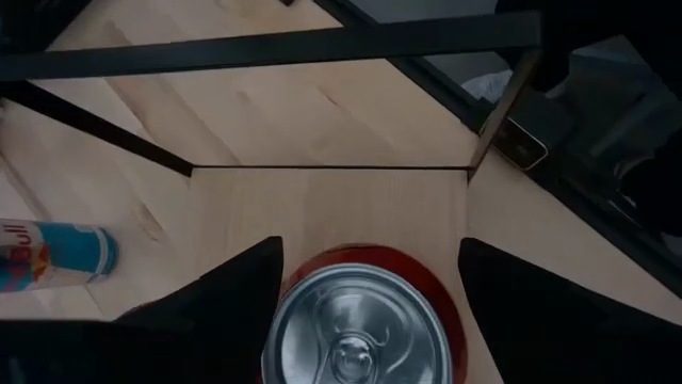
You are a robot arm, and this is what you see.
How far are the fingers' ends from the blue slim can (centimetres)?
26.8 cm.
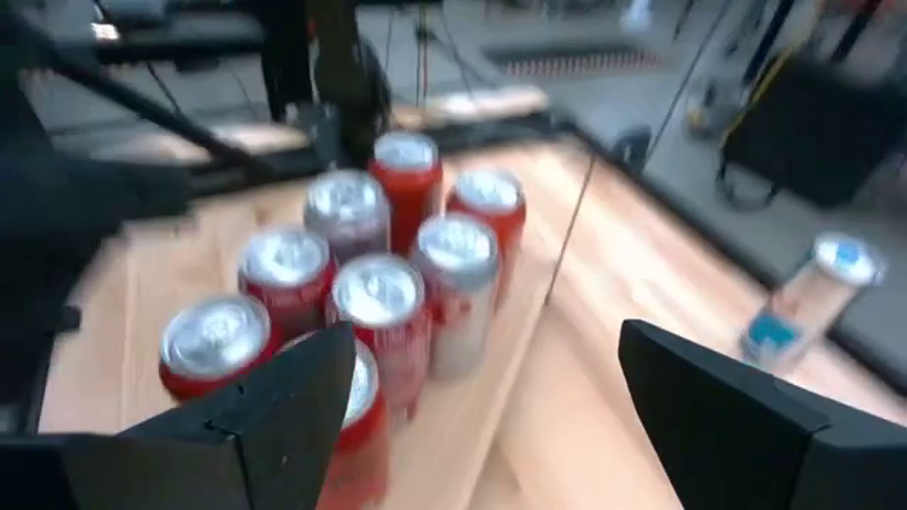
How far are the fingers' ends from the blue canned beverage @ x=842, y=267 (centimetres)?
41.5 cm.
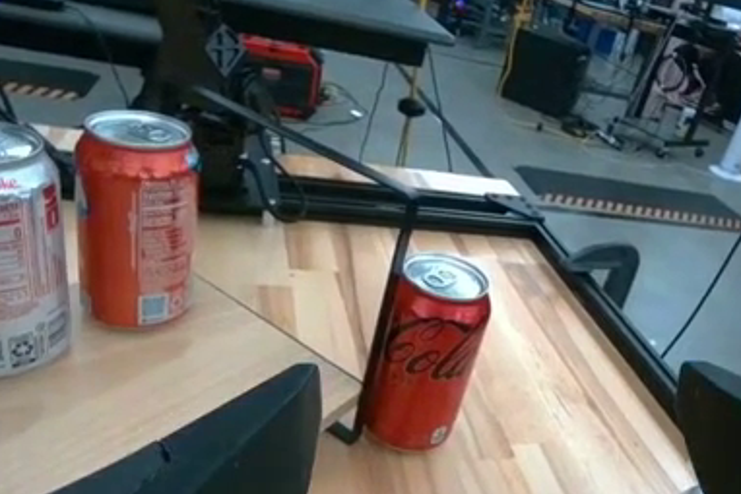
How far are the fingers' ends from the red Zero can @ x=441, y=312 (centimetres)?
25.4 cm.
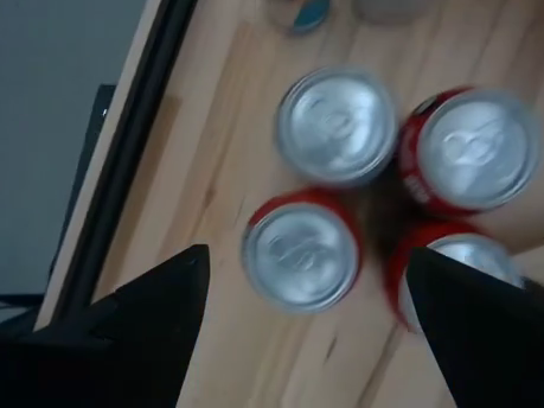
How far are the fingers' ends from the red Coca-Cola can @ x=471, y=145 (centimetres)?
10.8 cm.
